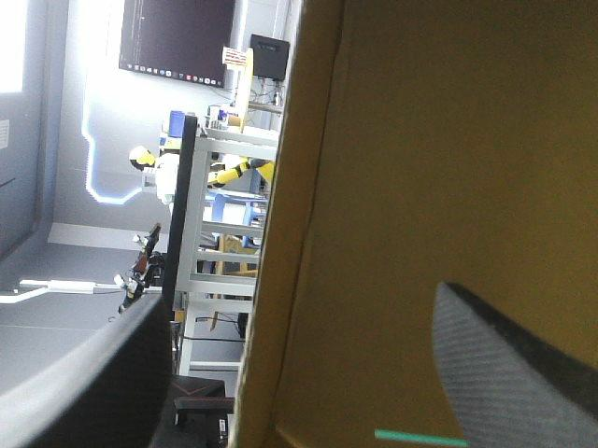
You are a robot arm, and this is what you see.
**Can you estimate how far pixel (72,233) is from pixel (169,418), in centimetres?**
412.5

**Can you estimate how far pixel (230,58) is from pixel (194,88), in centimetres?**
195.8

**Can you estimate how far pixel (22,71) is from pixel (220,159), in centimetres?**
222.2

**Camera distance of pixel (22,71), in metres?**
4.353

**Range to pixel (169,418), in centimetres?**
170.7

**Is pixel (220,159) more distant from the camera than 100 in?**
Yep

